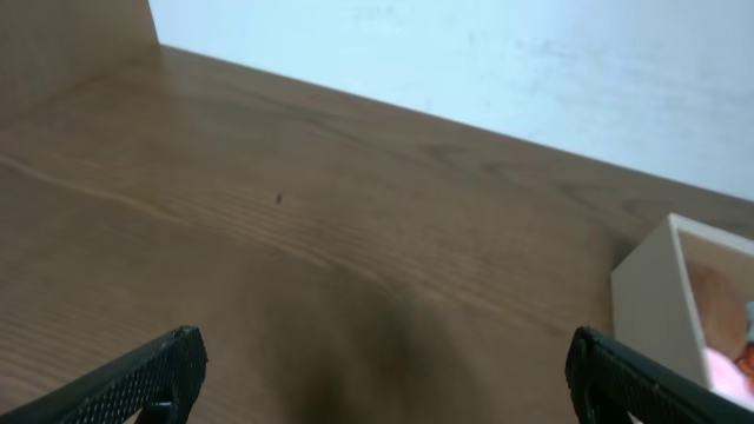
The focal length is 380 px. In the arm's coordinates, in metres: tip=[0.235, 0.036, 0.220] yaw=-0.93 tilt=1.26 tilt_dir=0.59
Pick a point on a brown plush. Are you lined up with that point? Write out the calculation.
Brown plush: pixel (721, 305)
Where the gripper would land if lowered straight down: below the image
Offset right in the image ≈ 0.322 m
Offset up in the image ≈ 0.133 m
Image right, in the arm's axes = (cos(yaw), sin(yaw)) = (cos(-0.93), sin(-0.93)) = (0.598, -0.802)
Image up, in the arm's axes = (-sin(yaw), cos(yaw)) = (0.802, 0.598)
Move = offset right × image right + offset up × image up = 0.322 × (0.598, -0.802) + 0.133 × (0.802, 0.598) = (0.299, -0.179) m
Goal = tip + move = (0.235, 0.036) + (0.299, -0.179) = (0.534, -0.143) m
Length of the move = √(0.299² + (-0.179)²) = 0.348 m
Lined up (within 0.02 m)? 0.348 ≥ 0.02, so no
